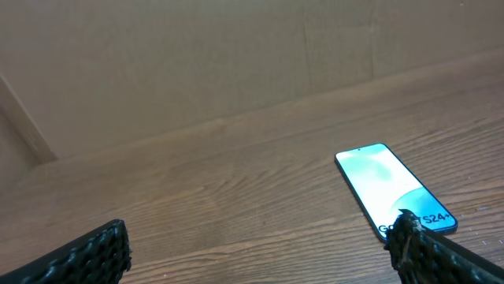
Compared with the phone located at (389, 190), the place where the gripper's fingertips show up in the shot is lower.
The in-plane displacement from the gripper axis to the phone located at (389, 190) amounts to 16.0 cm right and 10.8 cm down.
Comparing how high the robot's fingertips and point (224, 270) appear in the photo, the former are higher.
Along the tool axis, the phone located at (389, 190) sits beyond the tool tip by 17.2 cm.
